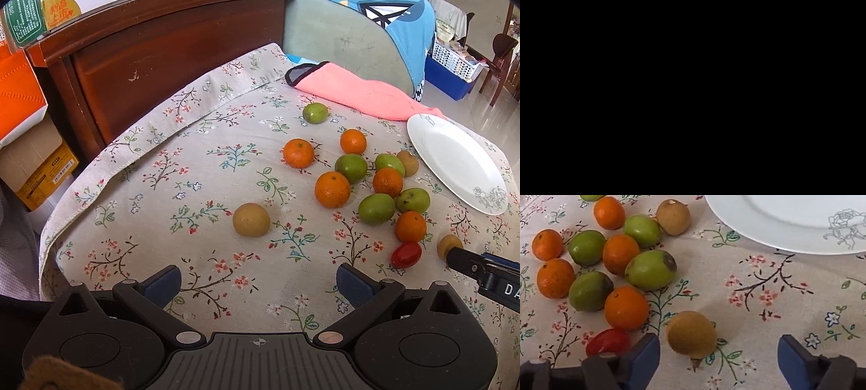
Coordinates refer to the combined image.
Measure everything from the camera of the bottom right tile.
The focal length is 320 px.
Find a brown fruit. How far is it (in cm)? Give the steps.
Pixel: (691, 333)
Endpoints: (667, 323), (717, 345)
Size in pixels = √((717 - 667)² + (345 - 323)²) = 55 px
Real size ≈ 3.2 cm
Distance = focal length · real size / size in pixels = 320 · 3.2 / 55 = 18.6 cm
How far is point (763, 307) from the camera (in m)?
0.204
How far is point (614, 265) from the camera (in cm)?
23.3
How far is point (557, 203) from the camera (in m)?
0.357
